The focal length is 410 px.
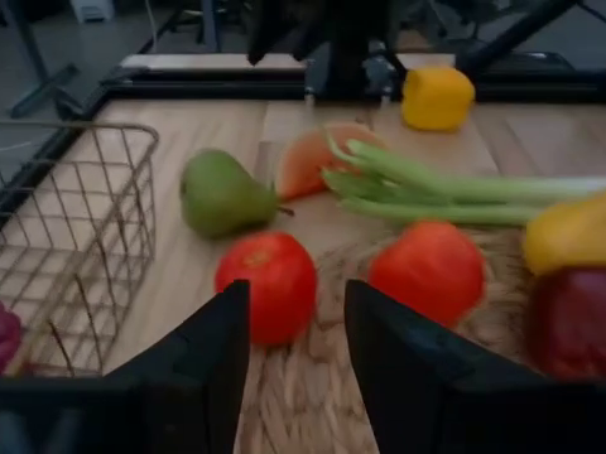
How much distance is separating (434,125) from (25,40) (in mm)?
2828

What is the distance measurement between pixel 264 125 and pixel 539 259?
36.7 centimetres

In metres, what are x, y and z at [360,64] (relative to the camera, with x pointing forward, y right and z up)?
(0.585, 0.079, 0.228)

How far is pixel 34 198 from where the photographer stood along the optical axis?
1.391ft

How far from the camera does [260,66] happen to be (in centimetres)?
66.5

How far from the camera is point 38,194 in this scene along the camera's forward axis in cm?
43.2

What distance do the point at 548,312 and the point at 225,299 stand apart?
228 millimetres

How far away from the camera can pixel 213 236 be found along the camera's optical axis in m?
0.378

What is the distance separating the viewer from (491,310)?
0.323 meters

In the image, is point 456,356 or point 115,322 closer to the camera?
point 456,356

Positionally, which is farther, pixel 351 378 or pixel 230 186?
pixel 230 186

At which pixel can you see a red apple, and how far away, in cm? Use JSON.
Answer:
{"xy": [264, 284], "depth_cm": 25.9}

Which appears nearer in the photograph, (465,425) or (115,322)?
(465,425)

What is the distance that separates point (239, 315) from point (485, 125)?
1.824 feet

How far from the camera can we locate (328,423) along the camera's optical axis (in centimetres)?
25.6

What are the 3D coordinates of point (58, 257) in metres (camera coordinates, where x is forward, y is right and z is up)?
(0.360, -0.228, -0.029)

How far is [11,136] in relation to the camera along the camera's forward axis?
2.139 meters

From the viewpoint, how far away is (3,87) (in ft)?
8.596
